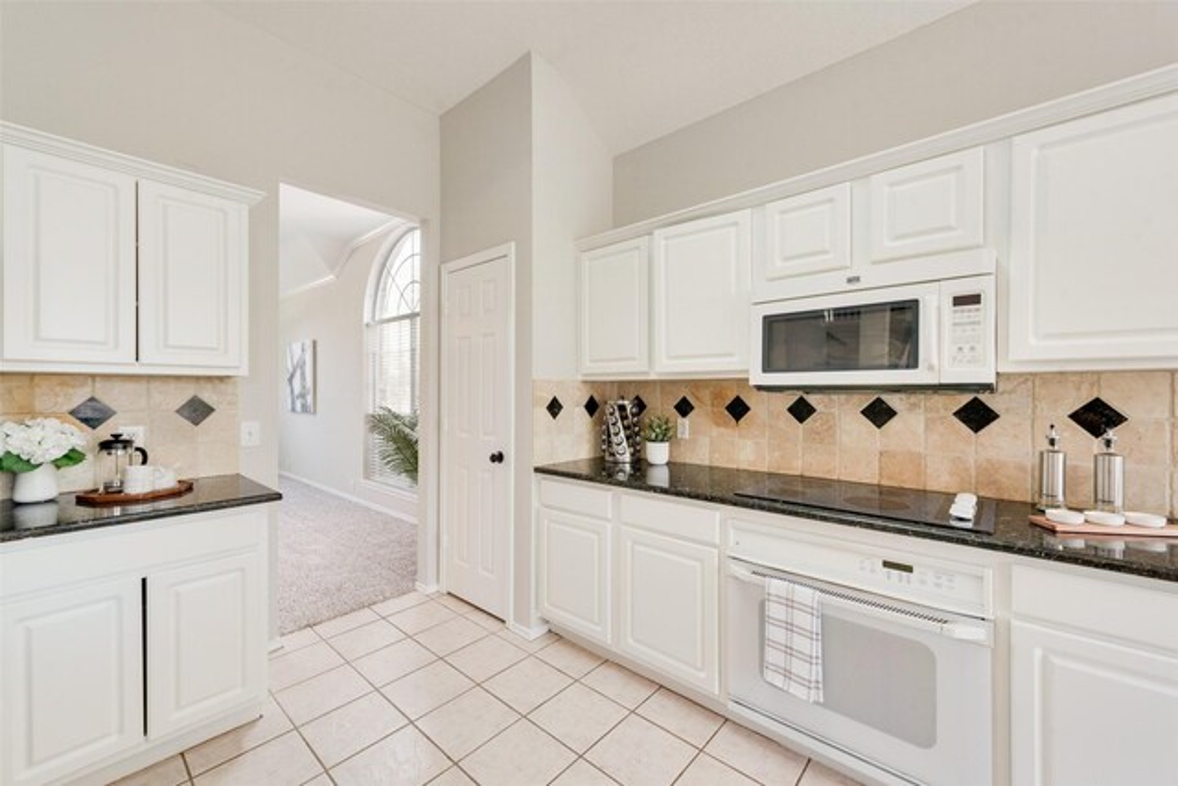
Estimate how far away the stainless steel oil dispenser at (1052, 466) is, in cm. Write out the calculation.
Edge pixels: (1051, 423), (1051, 509)
Real span ≈ 29.5 cm
Apparent span = 509 - 423 = 86 px
Focal length ≈ 490 px
Depth = focal length × real span / apparent span = 490 × 29.5 / 86 = 168.1 cm
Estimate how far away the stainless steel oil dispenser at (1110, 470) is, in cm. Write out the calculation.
Edge pixels: (1109, 427), (1109, 511)
Real span ≈ 27.3 cm
Apparent span = 511 - 427 = 84 px
Depth = focal length × real span / apparent span = 490 × 27.3 / 84 = 159.2 cm
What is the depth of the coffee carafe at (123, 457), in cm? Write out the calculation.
Edge pixels: (120, 432), (120, 492)
Real span ≈ 25.2 cm
Apparent span = 492 - 432 = 60 px
Depth = focal length × real span / apparent span = 490 × 25.2 / 60 = 205.8 cm
